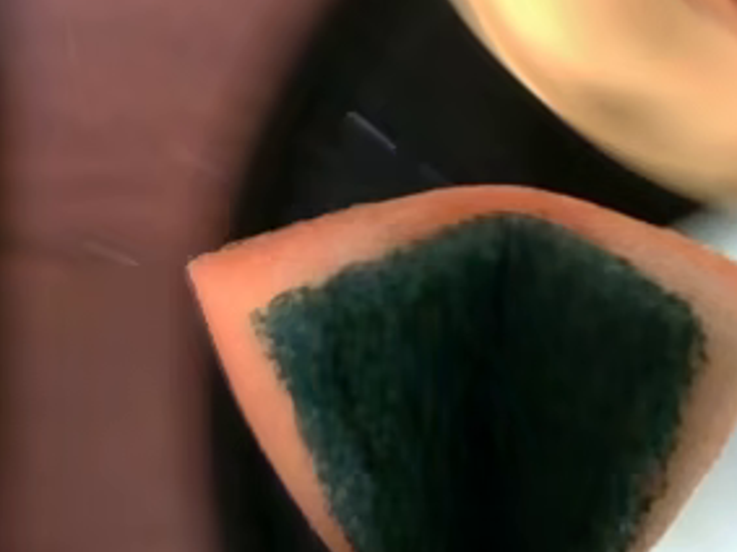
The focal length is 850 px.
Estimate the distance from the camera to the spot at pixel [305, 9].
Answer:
The spot at pixel [305, 9] sits about 23.4 cm away.
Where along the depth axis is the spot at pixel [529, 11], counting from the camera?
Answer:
It's about 20.5 cm away.
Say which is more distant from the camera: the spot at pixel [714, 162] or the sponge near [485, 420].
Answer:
The spot at pixel [714, 162] is the farther one.
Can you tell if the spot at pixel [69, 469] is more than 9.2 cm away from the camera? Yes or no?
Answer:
Yes.
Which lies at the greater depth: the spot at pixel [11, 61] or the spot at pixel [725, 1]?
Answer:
The spot at pixel [11, 61], it's more distant.
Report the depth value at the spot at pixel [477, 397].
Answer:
Roughly 7.4 cm.
